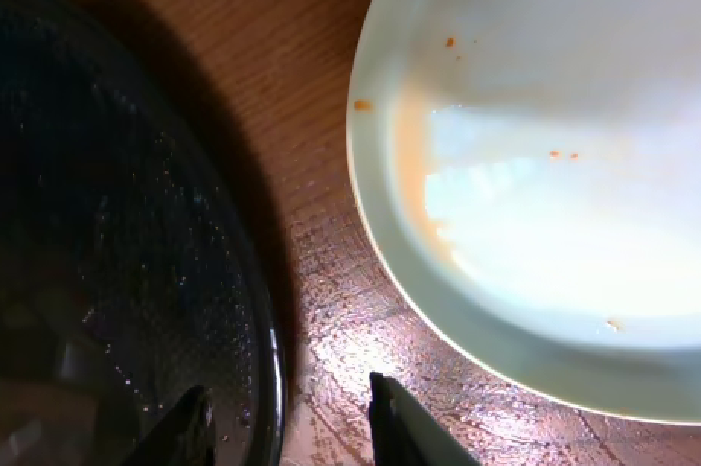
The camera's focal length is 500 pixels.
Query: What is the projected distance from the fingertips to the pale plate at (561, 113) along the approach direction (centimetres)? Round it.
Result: Roughly 9cm.
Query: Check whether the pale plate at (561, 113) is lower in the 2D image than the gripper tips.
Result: No.
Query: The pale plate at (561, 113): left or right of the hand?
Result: Right.
